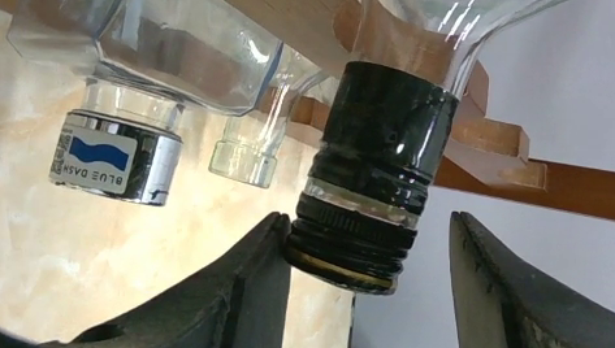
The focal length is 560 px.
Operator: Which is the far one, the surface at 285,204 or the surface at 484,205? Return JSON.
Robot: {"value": "surface at 484,205"}
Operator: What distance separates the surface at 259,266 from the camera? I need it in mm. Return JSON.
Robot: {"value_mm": 104}
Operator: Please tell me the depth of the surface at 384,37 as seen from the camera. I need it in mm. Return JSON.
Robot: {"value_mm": 119}
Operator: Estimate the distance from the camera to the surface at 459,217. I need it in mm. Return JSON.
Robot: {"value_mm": 131}
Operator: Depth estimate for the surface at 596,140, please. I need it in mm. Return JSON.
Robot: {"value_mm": 433}
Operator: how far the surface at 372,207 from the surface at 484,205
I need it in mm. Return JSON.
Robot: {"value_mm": 394}
